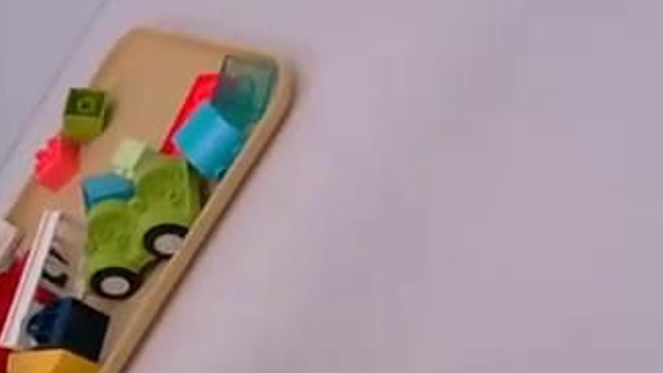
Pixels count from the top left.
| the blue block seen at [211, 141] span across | 3.6 centimetres. |
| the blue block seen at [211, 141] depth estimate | 46.0 centimetres. |
